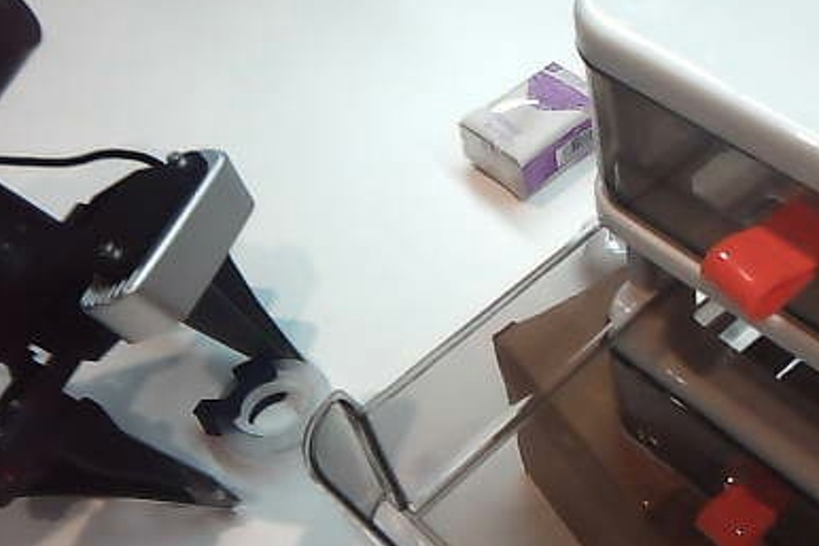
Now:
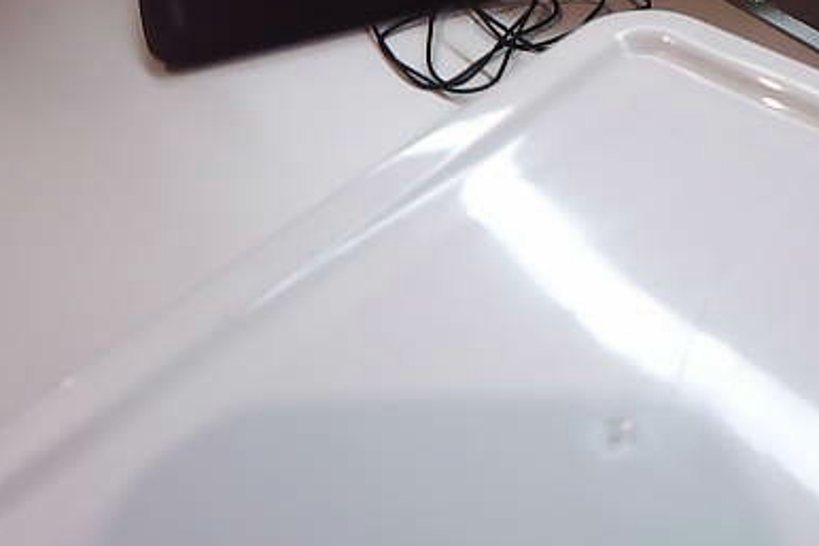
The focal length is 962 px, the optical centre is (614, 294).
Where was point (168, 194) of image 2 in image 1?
[420, 35]
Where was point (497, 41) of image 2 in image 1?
out of view
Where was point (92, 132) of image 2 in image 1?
out of view
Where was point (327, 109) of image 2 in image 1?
out of view
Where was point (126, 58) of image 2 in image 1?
out of view
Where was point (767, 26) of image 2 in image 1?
out of view
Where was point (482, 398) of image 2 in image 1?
out of view
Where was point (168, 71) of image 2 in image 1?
out of view
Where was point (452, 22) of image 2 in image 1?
out of view
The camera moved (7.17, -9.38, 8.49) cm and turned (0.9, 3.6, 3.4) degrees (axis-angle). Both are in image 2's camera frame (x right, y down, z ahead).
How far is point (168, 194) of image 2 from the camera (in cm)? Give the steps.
Same point in image 1: (420, 35)
Lens distortion: small
Corrected for the turn = (420, 35) rotated by (-0.9, -3.6, -3.4) degrees = (342, 61)
Parallax in x = 342 - 168 = 174 px
Pixels from centre = 342 - 614 = -272 px
Depth = (focal length × move right - pixels from centre × move ahead) / parallax = (962 × 7.17 - (-272) × 8.49) / 174 = (6897.54 - (-2309.28)) / 174 = 9206.82 / 174 = 52.9 cm
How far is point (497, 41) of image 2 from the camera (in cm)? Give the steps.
Same point in image 1: out of view, so can't triangulate
Depth ≈ 61.2 cm
